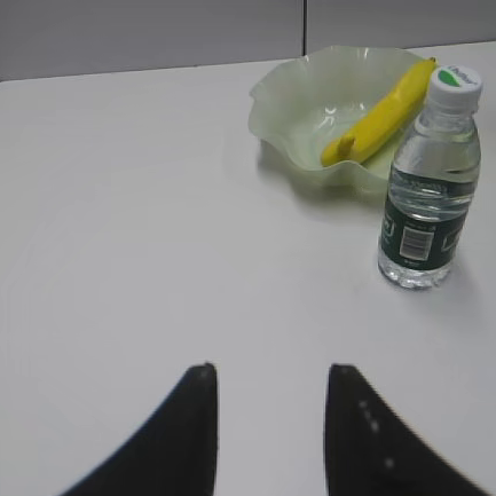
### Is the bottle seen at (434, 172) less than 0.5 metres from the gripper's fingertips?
yes

